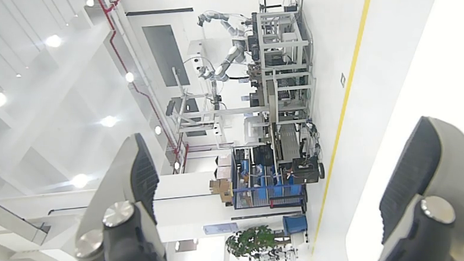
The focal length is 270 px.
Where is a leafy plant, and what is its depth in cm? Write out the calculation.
Location: (258, 238)
Opposite edges: (227, 249), (273, 232)
Apparent size = sqrt((273 - 227)^2 + (249 - 232)^2) = 49 px
True size: about 107.9 cm
Depth = focal length * true size / apparent size = 270 * 107.9 / 49 = 594.6 cm
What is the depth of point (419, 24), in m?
1.481
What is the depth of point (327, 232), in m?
4.046
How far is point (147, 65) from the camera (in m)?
6.708
